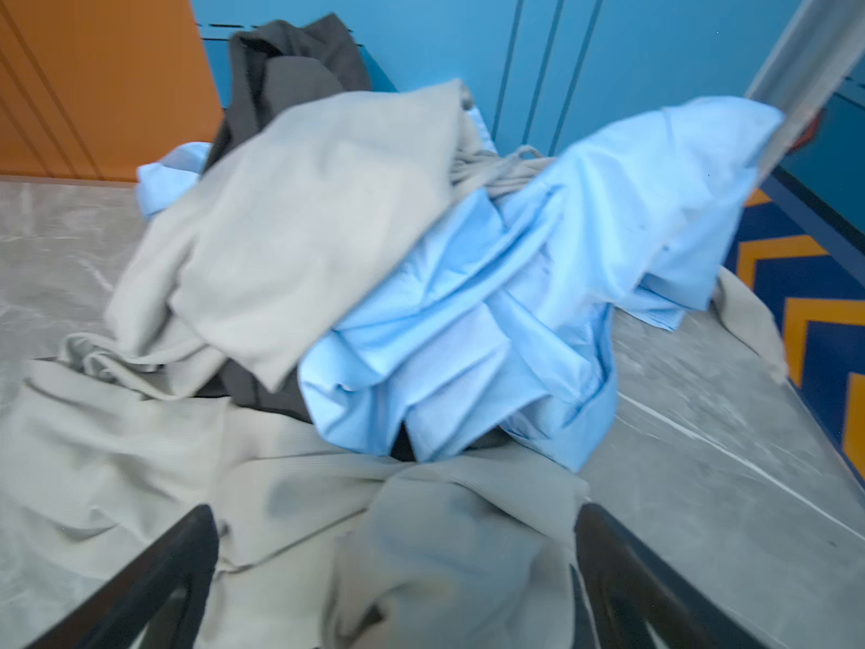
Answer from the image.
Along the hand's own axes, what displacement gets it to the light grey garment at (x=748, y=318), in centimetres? Measured from the fingertips in the gripper's own frame, the light grey garment at (x=748, y=318) lies 31.1 centimetres right, 5.9 centimetres down and 21.7 centimetres forward.
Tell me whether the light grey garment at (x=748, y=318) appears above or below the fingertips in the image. The light grey garment at (x=748, y=318) appears above the fingertips in the image.
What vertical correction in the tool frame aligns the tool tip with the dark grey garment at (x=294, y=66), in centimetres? The gripper's vertical error to the dark grey garment at (x=294, y=66), expressed in its own frame, is 12.2 centimetres up.
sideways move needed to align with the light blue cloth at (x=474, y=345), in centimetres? The arm's lateral step to align the jaws with the light blue cloth at (x=474, y=345) is 4.3 centimetres right.
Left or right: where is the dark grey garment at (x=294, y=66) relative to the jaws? To line up with the dark grey garment at (x=294, y=66), the gripper must shift left.
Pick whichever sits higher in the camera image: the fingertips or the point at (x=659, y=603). In the camera image, the fingertips appear higher than the point at (x=659, y=603).
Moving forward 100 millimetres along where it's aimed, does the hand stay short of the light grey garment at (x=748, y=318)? yes
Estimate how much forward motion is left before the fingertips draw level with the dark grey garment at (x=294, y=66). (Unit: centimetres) Projected onto the approach axis, the distance from the fingertips to the dark grey garment at (x=294, y=66) comes to 27.8 centimetres.
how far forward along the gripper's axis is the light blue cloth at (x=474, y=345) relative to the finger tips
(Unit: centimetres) The axial distance from the jaws to the light blue cloth at (x=474, y=345) is 10.0 centimetres.
